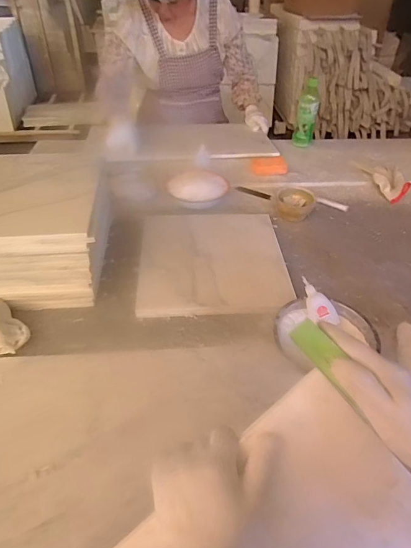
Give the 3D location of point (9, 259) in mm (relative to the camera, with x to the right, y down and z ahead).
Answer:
(-323, -24, 611)

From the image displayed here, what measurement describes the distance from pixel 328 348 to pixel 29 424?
0.420 meters

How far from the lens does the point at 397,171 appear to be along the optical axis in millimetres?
1030

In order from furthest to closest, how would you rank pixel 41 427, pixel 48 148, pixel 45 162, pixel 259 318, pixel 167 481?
pixel 48 148, pixel 45 162, pixel 259 318, pixel 41 427, pixel 167 481

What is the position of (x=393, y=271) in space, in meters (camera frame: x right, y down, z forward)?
(0.406, -0.006, 0.790)

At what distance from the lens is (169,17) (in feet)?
3.597

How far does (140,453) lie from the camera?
1.650 feet

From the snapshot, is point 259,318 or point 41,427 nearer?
point 41,427

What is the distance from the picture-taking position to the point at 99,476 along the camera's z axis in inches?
19.01

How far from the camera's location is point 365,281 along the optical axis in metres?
0.766

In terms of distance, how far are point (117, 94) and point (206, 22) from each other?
36.9 centimetres

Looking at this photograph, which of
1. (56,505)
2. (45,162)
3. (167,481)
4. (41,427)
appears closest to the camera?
(167,481)

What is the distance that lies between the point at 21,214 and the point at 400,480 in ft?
2.231

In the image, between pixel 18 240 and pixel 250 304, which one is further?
pixel 250 304

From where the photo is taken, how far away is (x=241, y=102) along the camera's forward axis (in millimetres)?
1351

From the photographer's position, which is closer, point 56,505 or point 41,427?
point 56,505

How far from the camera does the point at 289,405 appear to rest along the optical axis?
1.215ft

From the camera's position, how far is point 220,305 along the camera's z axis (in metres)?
0.691

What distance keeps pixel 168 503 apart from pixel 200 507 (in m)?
0.036

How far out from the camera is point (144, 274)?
0.745 m

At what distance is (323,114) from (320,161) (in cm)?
176.1

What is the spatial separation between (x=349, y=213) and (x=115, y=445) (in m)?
0.754

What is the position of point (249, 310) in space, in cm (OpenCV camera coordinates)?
(8.2, 6.9, 69.1)
